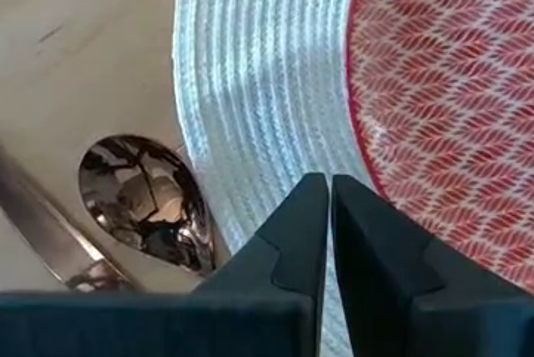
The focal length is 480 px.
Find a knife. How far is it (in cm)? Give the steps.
Pixel: (82, 265)
Endpoints: (19, 233), (53, 200)
Apparent size = √((53 − 19)² + (233 − 200)²) = 47 px
Real size ≈ 1.9 cm
Distance = focal length × real size / apparent size = 480 × 1.9 / 47 = 19.4 cm
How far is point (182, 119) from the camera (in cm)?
19.8
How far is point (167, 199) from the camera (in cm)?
18.2
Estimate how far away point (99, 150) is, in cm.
18.2
